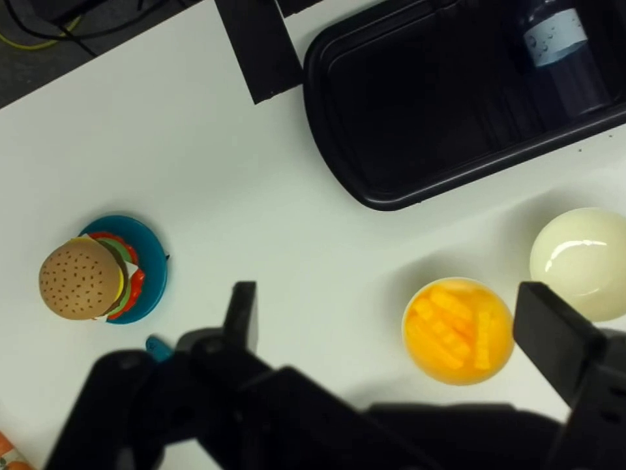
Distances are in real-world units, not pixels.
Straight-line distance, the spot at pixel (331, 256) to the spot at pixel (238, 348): 0.29 m.
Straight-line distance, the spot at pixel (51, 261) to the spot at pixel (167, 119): 0.16 m.
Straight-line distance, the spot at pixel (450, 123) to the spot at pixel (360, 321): 0.18 m.
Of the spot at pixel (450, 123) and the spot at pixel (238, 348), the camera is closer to the spot at pixel (238, 348).
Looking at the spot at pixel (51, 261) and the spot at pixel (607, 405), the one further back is the spot at pixel (51, 261).
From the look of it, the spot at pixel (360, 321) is 0.41 m from the camera.
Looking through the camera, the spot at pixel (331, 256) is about 0.41 m away.
